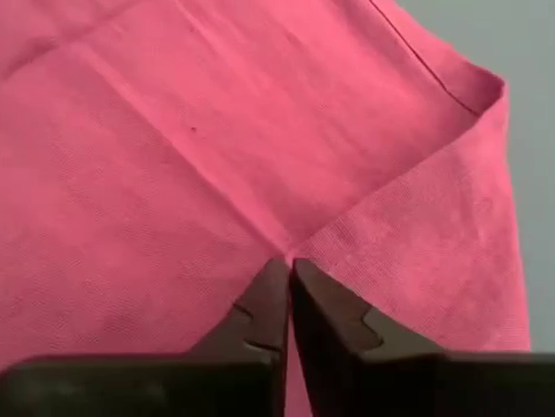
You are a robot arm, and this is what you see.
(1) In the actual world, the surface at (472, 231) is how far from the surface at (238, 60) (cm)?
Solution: ~10.0 centimetres
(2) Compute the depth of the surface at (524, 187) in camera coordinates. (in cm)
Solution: ~14.8 centimetres
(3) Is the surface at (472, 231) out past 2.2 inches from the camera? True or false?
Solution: true
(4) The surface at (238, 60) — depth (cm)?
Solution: ~13.3 centimetres
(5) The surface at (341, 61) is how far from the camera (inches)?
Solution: ~5.6 inches
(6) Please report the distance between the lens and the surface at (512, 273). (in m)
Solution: ~0.133 metres
